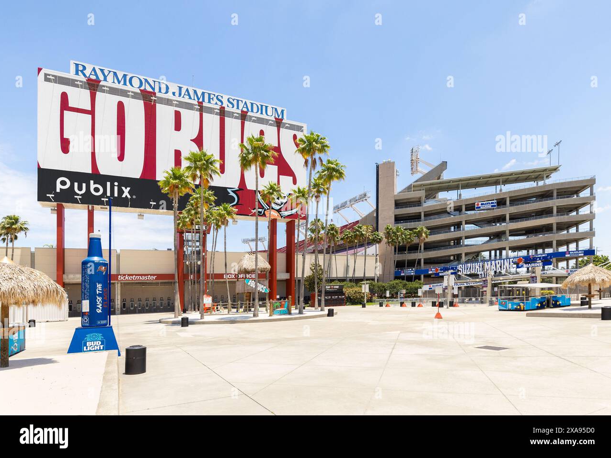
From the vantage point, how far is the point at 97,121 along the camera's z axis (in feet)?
153

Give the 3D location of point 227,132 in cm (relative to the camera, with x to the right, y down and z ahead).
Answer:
(-1071, -1326, 5445)

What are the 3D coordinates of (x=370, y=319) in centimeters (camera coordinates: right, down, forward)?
(509, 714, 3096)

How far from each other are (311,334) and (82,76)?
4363 cm

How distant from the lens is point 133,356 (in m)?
11.4

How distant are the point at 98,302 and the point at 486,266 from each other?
6756 cm

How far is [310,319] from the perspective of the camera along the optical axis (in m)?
33.7

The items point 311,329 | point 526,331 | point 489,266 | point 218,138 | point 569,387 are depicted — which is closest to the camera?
point 569,387

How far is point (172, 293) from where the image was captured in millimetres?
55016

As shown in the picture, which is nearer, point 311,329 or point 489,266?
point 311,329

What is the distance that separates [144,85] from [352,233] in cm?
4340

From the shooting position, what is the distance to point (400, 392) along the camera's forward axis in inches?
347

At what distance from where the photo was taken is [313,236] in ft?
252

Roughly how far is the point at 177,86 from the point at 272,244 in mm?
24541

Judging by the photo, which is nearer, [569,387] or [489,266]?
[569,387]

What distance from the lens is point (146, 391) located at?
9.37 m

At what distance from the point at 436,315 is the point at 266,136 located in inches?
1489

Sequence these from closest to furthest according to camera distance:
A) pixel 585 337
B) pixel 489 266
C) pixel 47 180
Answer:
1. pixel 585 337
2. pixel 47 180
3. pixel 489 266

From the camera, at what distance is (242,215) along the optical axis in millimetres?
54257

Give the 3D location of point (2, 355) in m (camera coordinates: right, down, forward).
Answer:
(-9.48, 3.97, 12.38)

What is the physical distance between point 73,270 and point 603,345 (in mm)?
50404

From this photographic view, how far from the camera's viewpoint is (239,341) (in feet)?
62.6

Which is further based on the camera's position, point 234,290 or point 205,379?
point 234,290
